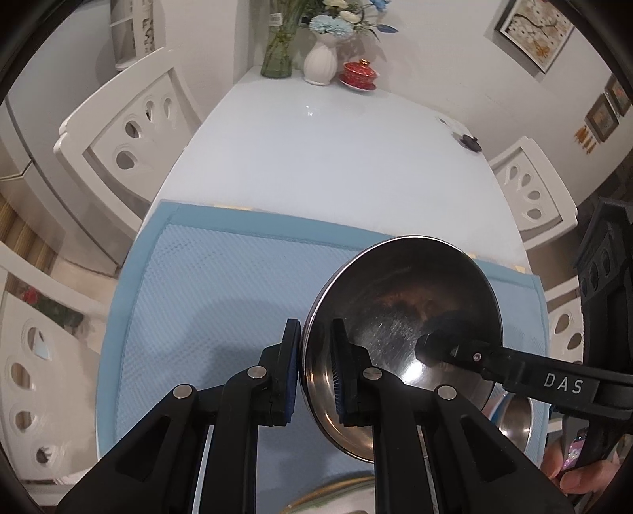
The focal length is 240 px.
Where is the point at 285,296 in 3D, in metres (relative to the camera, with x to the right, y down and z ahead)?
(-0.026, 0.031, 0.233)

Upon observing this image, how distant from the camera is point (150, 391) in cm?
16.6

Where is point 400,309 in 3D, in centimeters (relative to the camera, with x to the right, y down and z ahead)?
(5.3, 2.7, 14.0)

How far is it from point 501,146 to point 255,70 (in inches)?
32.43

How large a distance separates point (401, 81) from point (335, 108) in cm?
28.6

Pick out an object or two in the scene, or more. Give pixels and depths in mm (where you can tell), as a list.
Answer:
- white table [317, 158]: 339 mm
- blue mat [221, 285]: 225 mm
- patterned plate [336, 494]
- glass vase [281, 59]
- white vase [321, 65]: 425 mm
- red lidded cup [358, 73]: 440 mm

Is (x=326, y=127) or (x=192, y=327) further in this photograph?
(x=326, y=127)

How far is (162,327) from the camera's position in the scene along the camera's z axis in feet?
0.637

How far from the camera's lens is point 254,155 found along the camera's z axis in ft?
1.055

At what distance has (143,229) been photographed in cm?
23.0

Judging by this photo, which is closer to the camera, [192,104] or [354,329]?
[354,329]

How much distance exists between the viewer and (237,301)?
222 mm

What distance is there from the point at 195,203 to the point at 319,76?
43.7cm

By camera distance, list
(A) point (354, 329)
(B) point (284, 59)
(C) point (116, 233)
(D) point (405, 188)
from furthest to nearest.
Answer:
1. (C) point (116, 233)
2. (B) point (284, 59)
3. (D) point (405, 188)
4. (A) point (354, 329)

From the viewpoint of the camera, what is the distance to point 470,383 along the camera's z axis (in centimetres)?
11.4

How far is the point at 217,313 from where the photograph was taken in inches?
8.37

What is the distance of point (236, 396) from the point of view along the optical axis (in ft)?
0.212

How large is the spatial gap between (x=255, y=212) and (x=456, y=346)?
234 millimetres
